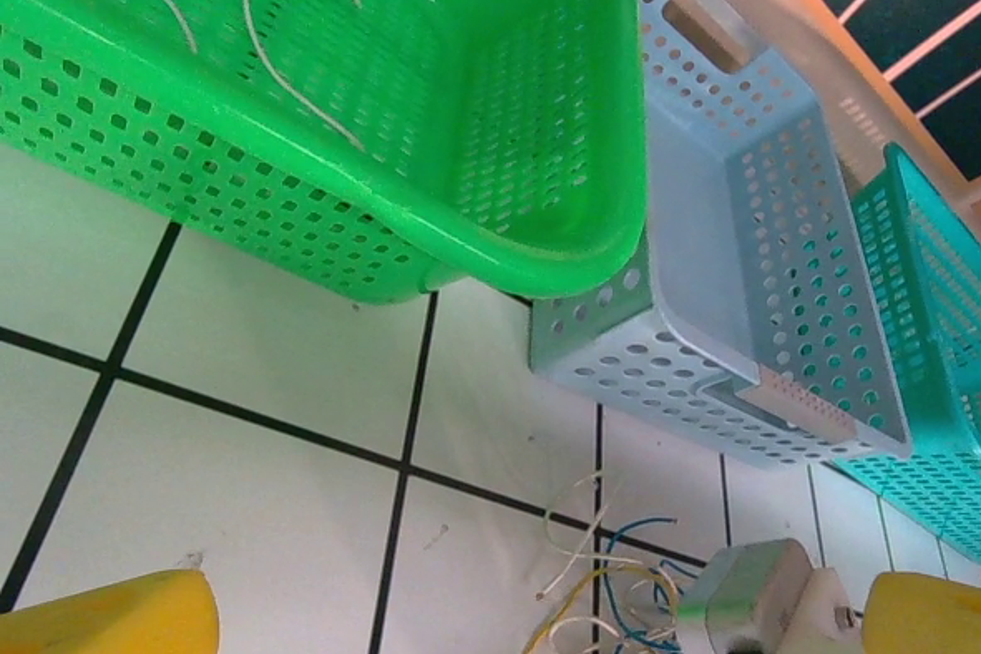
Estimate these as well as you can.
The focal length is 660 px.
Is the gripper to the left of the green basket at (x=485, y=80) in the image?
no
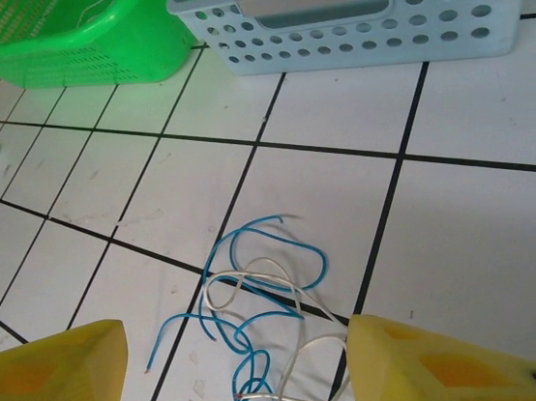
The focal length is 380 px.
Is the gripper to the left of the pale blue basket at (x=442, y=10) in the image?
yes
